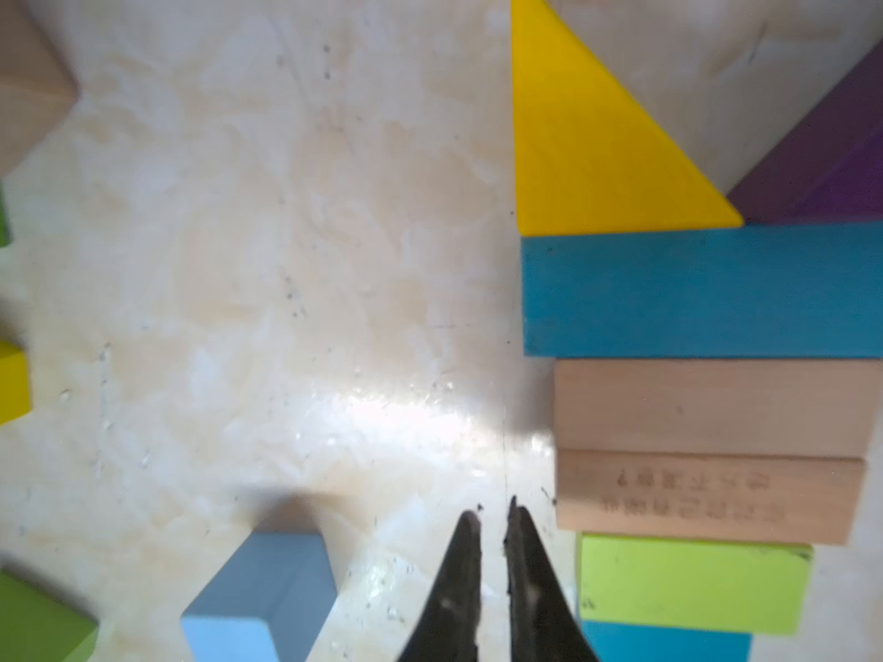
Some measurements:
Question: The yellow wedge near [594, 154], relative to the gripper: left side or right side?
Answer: It's right for the yellow wedge near [594, 154].

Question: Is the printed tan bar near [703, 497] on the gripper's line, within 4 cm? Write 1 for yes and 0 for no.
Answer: 0

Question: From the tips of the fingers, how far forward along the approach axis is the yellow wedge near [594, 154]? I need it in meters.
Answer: 0.01 m in the pointing direction.

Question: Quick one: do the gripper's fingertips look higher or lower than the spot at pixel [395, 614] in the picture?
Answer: The gripper's fingertips are higher in the picture.

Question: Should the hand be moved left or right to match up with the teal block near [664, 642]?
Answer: Right, that's it.

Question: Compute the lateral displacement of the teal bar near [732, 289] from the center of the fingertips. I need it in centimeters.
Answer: Looks like 5 cm to the right.

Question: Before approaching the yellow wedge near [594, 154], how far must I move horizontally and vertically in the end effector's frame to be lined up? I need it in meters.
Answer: Go 0.02 m to the right and 0.08 m up.

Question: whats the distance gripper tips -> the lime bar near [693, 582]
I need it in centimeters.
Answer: It's 6 cm.

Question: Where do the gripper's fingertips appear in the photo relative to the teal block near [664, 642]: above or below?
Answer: The gripper's fingertips appear above the teal block near [664, 642] in the photo.

